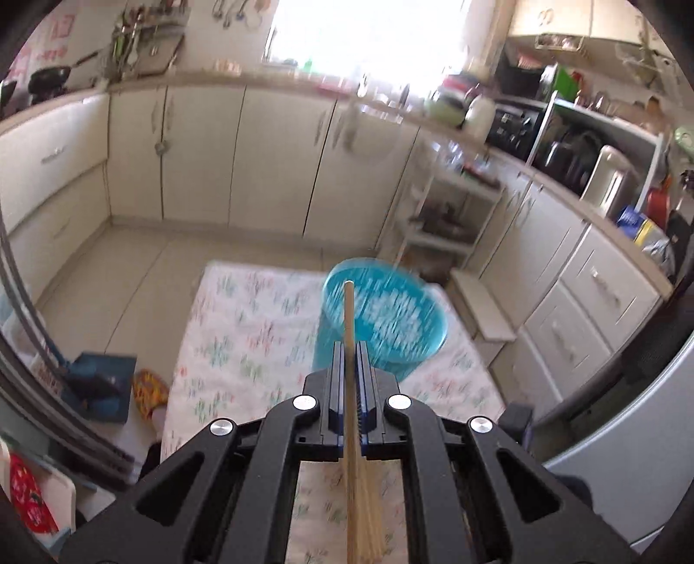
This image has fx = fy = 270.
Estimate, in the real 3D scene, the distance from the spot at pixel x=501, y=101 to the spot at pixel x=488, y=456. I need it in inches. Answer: They're about 68.1 in apart.
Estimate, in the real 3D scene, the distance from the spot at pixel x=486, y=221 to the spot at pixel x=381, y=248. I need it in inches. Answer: They're about 19.9 in apart.
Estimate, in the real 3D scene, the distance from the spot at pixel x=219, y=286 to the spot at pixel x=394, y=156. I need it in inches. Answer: They're about 37.2 in apart.
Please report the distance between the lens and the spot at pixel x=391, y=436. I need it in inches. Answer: It's 2.6 in away.
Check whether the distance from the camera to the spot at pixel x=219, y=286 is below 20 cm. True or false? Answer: false
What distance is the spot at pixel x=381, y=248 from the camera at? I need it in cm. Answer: Maybe 123.9 cm.
